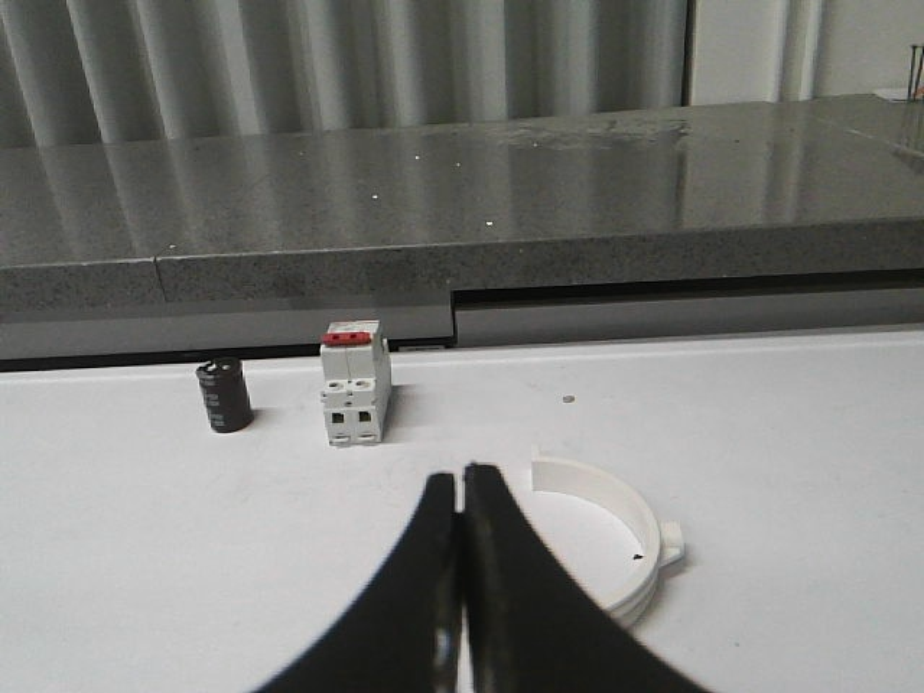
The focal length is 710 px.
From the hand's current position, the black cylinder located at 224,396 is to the left.
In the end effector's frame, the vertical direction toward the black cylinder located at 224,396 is down.
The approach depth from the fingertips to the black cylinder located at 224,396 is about 13.7in.
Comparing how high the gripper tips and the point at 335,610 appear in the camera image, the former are higher.
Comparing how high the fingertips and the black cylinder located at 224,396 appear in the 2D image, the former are lower.
